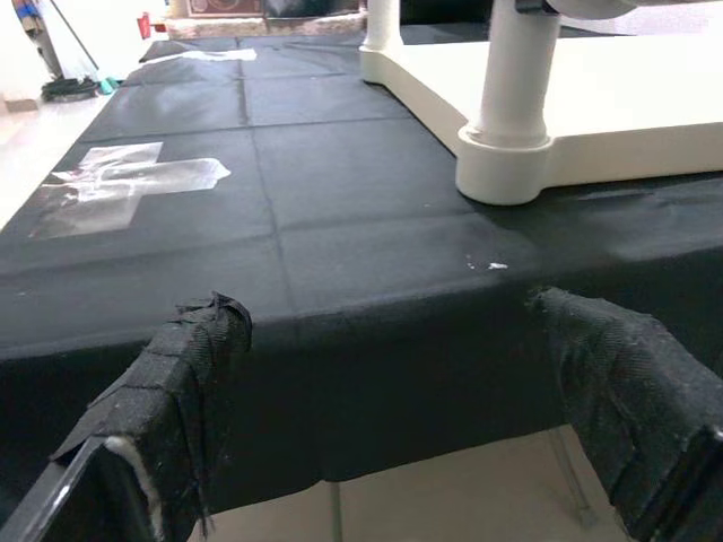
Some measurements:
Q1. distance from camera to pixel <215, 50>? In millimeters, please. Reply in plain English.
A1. The depth of pixel <215, 50> is 727 millimeters.

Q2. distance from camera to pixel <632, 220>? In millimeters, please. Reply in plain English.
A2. The depth of pixel <632, 220> is 263 millimeters.

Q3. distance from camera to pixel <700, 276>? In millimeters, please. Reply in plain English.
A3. The depth of pixel <700, 276> is 232 millimeters.

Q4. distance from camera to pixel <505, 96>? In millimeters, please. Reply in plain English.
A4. The depth of pixel <505, 96> is 256 millimeters.

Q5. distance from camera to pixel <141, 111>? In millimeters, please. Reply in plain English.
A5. The depth of pixel <141, 111> is 436 millimeters.

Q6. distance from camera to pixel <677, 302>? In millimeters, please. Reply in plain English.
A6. The depth of pixel <677, 302> is 235 millimeters.

